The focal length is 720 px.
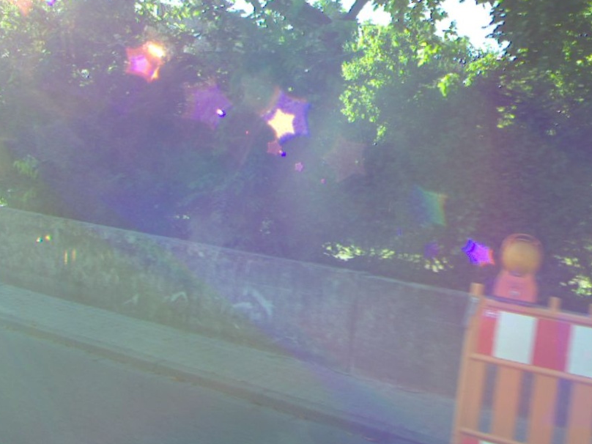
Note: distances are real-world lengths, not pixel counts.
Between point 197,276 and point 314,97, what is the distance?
12.7 feet

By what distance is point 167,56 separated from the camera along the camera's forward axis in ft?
33.1

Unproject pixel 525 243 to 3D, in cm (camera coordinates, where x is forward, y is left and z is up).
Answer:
(650, -211, -19)

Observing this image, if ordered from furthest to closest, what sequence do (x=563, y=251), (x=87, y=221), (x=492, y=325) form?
(x=87, y=221) > (x=563, y=251) > (x=492, y=325)

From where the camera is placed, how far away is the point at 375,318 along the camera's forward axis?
226 inches

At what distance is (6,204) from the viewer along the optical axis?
9.64 m

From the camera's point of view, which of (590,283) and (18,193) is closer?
(590,283)

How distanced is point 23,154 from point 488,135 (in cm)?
571

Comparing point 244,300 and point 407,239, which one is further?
point 407,239

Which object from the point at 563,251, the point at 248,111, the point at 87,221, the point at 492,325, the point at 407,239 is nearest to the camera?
the point at 492,325

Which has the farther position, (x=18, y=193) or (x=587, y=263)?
(x=18, y=193)

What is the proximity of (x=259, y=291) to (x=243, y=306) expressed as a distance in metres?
0.21

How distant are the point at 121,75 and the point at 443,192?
4959mm

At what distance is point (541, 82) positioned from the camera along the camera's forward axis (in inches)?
250

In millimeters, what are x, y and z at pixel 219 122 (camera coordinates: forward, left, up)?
(8082, 838, 1066)

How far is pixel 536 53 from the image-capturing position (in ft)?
24.6

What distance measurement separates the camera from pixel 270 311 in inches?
247

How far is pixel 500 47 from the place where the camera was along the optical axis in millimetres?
7527

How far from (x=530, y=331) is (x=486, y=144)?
3.09 metres

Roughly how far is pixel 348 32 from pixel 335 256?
2.75 metres

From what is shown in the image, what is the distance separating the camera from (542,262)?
6.39m

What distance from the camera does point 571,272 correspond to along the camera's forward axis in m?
6.41

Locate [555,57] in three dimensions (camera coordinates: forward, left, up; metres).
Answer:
(6.94, -2.57, 1.56)
